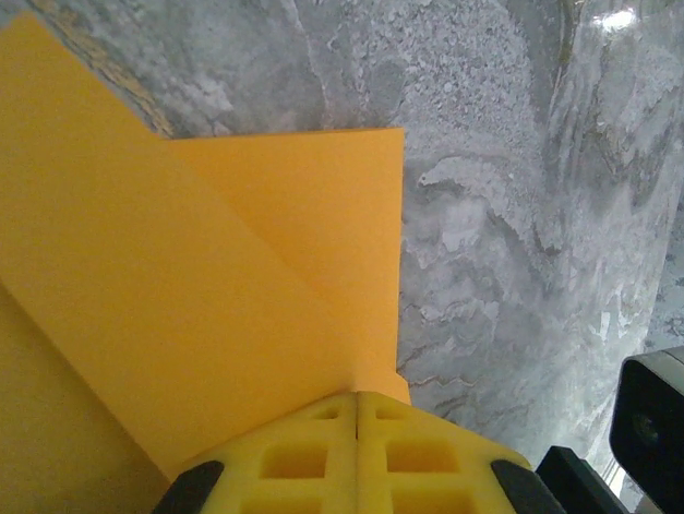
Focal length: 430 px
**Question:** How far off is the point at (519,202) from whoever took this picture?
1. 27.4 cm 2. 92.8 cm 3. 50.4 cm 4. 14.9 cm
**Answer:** 4

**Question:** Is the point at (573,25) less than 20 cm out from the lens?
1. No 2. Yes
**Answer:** 2

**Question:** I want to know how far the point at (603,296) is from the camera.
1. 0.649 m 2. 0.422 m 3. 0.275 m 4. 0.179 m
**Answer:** 3

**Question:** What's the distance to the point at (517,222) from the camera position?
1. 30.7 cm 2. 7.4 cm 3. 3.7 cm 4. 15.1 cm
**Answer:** 4

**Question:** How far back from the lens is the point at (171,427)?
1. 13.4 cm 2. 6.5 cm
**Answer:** 2

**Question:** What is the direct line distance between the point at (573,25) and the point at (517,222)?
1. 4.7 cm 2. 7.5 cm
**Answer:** 2

